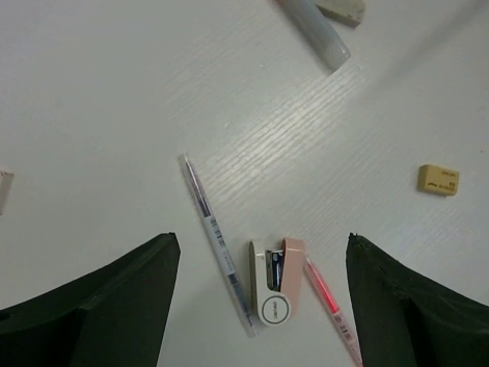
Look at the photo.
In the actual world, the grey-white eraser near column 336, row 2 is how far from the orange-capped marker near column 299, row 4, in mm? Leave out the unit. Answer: 36
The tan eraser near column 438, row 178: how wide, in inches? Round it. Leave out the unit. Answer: 1
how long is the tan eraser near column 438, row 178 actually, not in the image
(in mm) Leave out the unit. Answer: 37
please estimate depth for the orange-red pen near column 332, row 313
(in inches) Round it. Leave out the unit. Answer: 13
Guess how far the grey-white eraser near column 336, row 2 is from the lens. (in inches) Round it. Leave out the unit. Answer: 14
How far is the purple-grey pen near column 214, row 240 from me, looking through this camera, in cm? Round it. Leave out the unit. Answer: 32
